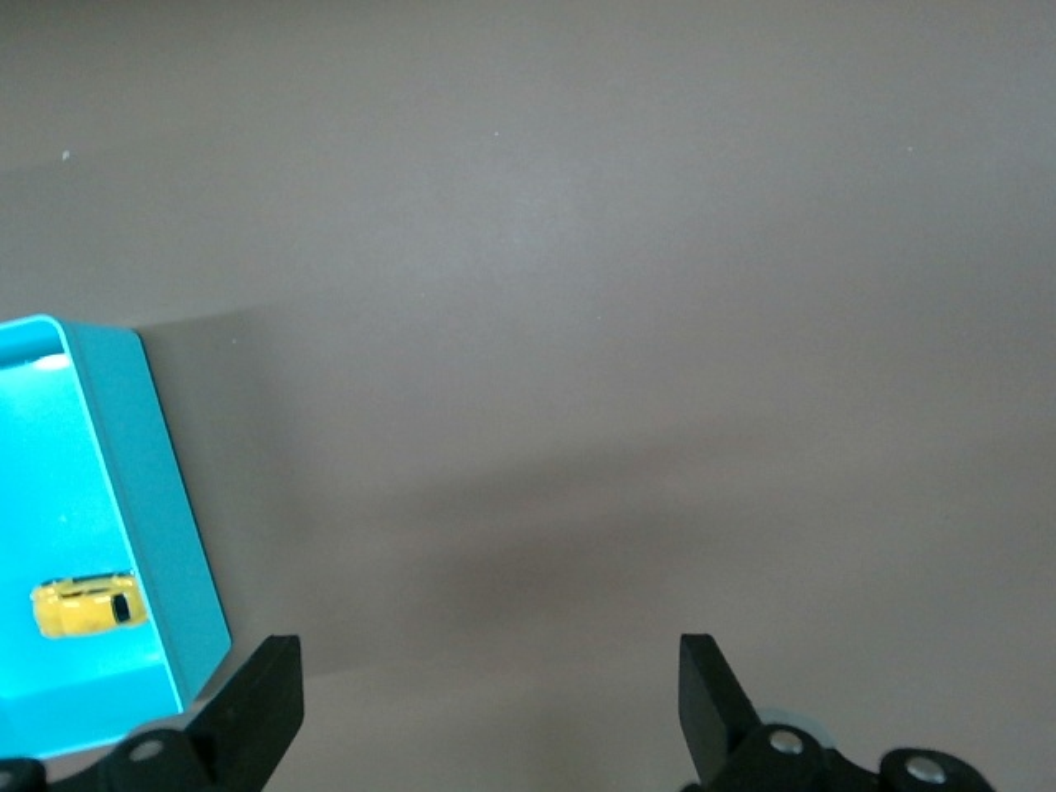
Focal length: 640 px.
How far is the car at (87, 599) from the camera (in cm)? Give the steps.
Physical span: about 4.8 cm
Edge pixels: (84, 577), (94, 634)
Apparent span = sqrt((94 - 84)^2 + (634 - 577)^2) = 58 px
Depth = focal length * physical span / apparent span = 640 * 4.8 / 58 = 53.0 cm
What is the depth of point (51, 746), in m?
0.497
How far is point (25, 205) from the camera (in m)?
0.522
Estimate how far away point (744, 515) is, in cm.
56.0
